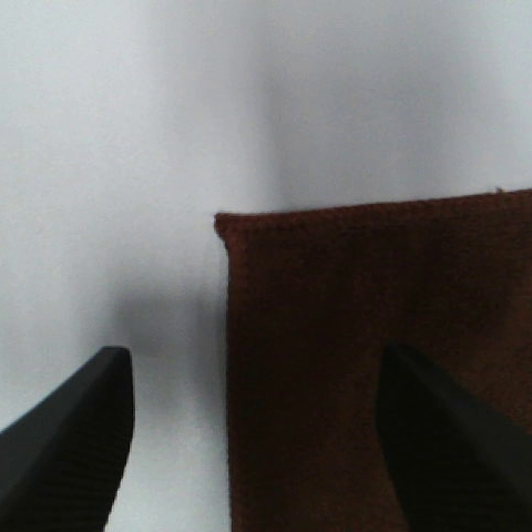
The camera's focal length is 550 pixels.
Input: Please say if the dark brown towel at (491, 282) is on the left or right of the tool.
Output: right
